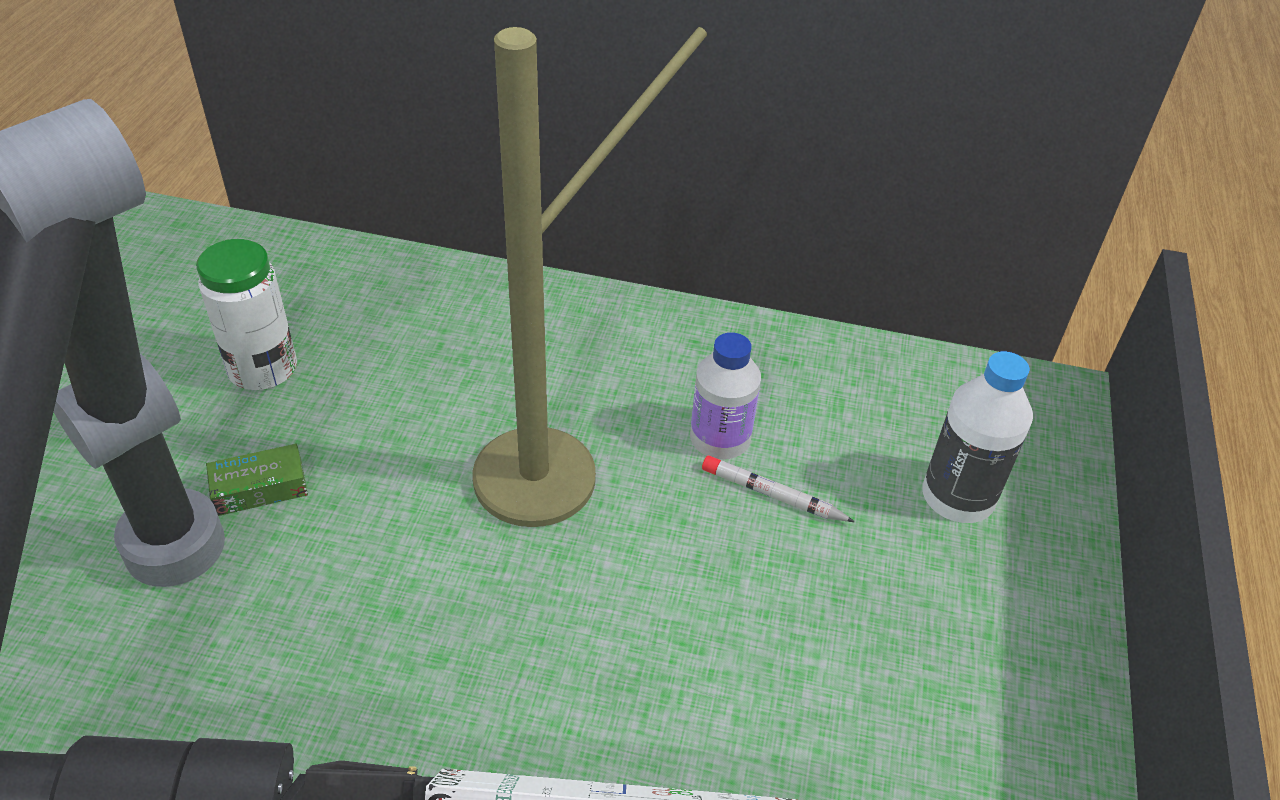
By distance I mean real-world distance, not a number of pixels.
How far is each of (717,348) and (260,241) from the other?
20.50 inches

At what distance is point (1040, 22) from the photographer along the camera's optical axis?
43.67 inches

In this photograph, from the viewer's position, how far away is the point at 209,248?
3.057 ft

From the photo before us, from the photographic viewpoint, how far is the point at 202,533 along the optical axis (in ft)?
2.78

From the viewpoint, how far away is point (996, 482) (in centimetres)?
89.4

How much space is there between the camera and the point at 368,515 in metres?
0.91

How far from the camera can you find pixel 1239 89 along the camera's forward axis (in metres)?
3.11

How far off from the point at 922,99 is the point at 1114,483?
1.528 ft

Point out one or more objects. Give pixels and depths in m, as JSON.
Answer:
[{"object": "marker", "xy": [773, 489], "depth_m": 0.929}, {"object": "bottle", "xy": [979, 441], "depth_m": 0.860}]

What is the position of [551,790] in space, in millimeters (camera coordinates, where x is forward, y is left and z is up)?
(602, 47, -208)

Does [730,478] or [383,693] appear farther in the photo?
[730,478]

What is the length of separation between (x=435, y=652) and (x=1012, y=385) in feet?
1.53

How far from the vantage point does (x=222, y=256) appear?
92.5 centimetres

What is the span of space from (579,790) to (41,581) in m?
0.49

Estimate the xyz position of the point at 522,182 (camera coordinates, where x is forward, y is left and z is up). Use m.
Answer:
(0.710, 0.074, 0.137)

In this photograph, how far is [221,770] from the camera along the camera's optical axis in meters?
0.56

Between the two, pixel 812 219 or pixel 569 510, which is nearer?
pixel 569 510

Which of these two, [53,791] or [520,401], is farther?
[520,401]
